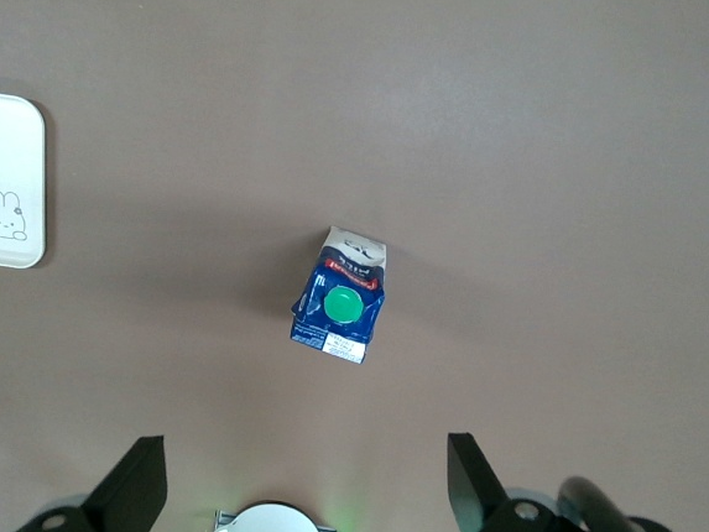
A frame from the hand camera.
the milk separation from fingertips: 11 in
